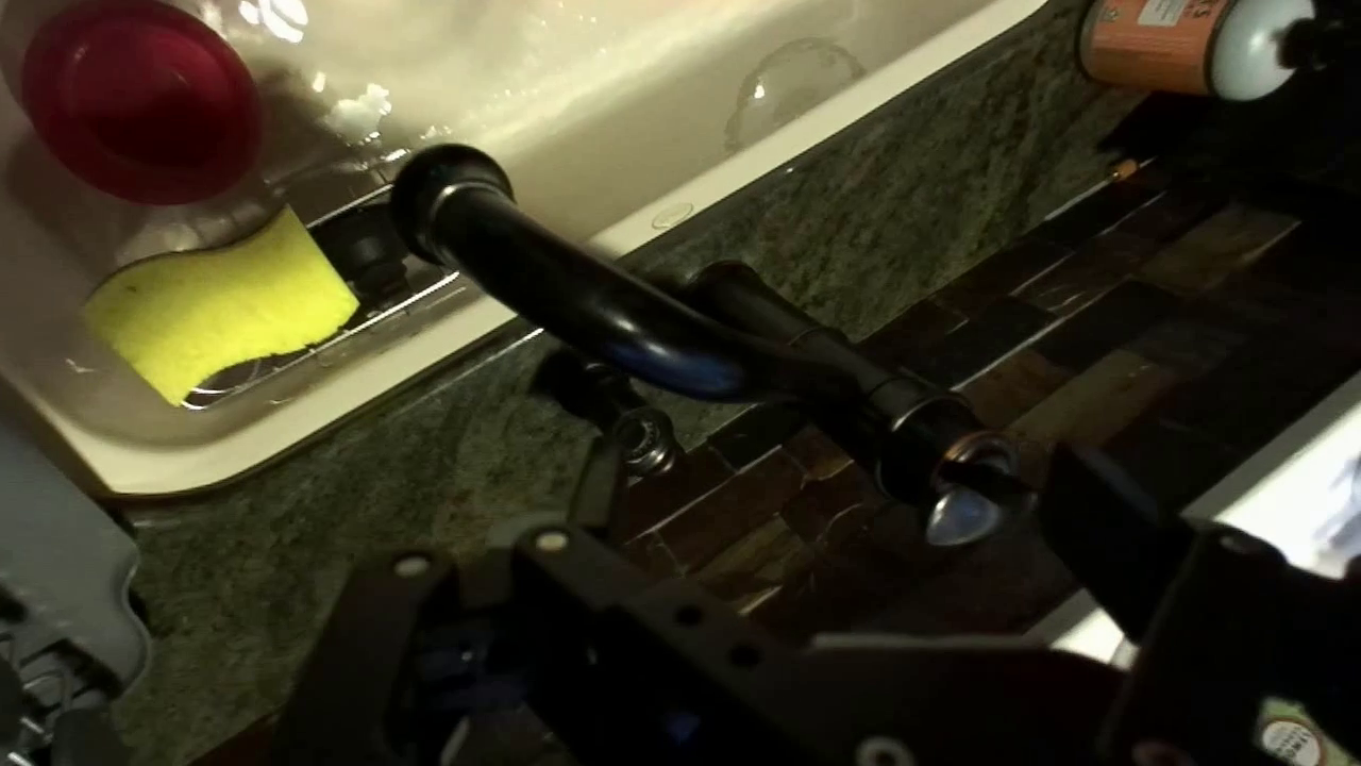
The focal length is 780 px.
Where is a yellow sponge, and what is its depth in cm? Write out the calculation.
Location: (196, 312)
Opposite edges: (195, 252), (244, 361)
Apparent span = √((244 − 195)² + (361 − 252)²) = 120 px
Real span ≈ 6.4 cm
Distance from the camera = focal length × real span ÷ apparent span = 780 × 6.4 ÷ 120 = 41.6 cm
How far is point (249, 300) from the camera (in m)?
0.429
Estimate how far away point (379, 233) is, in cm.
47.6
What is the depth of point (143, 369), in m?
0.421
